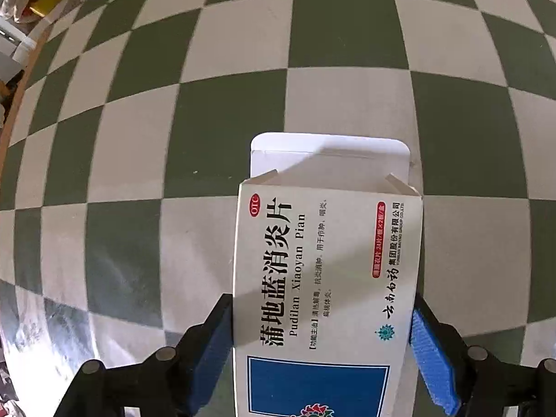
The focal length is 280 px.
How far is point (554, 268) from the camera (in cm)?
15.5
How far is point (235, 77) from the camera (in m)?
0.175
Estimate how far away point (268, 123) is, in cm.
17.1
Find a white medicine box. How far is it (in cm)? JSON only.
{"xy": [327, 278], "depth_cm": 9.8}
